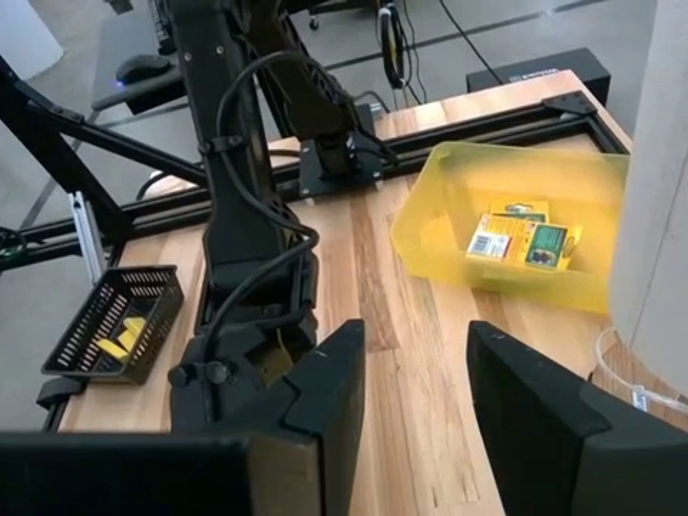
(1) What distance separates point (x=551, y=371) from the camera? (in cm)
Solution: 7.4 centimeters
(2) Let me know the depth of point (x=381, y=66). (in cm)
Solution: 256.9 centimeters
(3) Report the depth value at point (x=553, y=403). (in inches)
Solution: 2.5 inches
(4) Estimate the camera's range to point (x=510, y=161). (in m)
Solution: 0.589 meters
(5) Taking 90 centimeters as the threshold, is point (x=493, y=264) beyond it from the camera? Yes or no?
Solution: No
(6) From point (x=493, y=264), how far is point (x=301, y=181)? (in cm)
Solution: 33.8 centimeters
